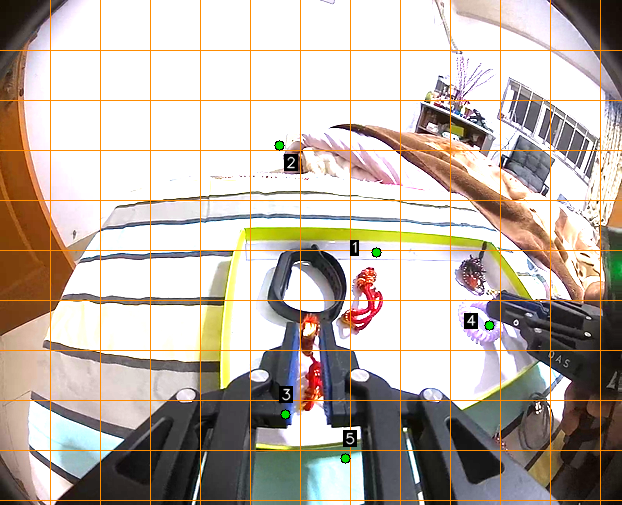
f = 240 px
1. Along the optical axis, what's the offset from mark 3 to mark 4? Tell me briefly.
by 0.111 m
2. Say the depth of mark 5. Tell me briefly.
It's roughly 0.099 m from the lens.
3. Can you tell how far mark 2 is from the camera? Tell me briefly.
1.202 m, roughly.
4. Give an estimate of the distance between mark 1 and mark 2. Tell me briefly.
Just about 1.214 m.
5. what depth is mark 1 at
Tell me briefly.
It's about 0.208 m away.
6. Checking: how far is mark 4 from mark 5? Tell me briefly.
I'd say 0.176 m.
